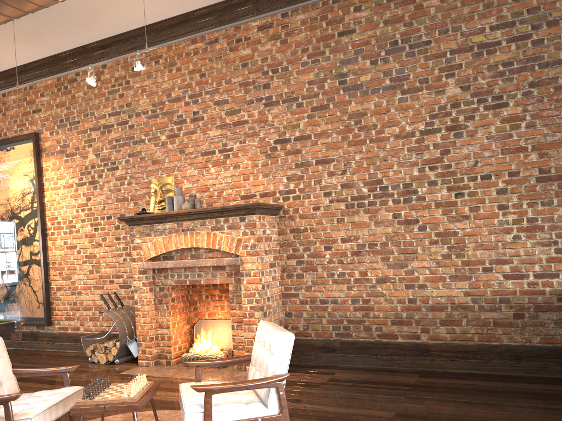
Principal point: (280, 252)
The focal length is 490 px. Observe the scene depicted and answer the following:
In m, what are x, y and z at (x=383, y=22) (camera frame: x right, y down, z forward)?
(1.10, -2.47, 5.23)

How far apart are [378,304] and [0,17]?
4662 mm

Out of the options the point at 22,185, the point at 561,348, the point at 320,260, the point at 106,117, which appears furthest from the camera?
the point at 22,185

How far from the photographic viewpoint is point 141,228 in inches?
238

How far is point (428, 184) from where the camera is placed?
16.7 feet

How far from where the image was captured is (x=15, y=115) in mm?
7763

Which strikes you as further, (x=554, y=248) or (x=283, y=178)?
(x=283, y=178)

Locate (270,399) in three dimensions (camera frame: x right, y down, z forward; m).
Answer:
(-0.06, 0.94, 3.10)

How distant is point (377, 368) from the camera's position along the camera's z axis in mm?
5364

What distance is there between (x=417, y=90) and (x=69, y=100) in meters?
5.08

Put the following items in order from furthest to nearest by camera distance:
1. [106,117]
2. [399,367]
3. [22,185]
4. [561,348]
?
[22,185], [106,117], [399,367], [561,348]

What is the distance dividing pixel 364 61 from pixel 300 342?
3.27m

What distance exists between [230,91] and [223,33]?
0.74m

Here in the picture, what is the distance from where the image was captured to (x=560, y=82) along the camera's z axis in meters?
4.55

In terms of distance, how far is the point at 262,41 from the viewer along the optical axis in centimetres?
585

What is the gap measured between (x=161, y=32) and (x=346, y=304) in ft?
14.0

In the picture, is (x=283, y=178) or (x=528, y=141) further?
(x=283, y=178)

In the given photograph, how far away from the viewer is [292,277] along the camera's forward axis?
5.80 m

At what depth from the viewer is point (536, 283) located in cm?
470

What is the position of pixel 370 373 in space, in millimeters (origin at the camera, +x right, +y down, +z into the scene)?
(948, 1293, 5171)

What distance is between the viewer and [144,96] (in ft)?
21.8

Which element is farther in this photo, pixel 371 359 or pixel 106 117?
pixel 106 117

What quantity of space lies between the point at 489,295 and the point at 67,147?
6161 millimetres
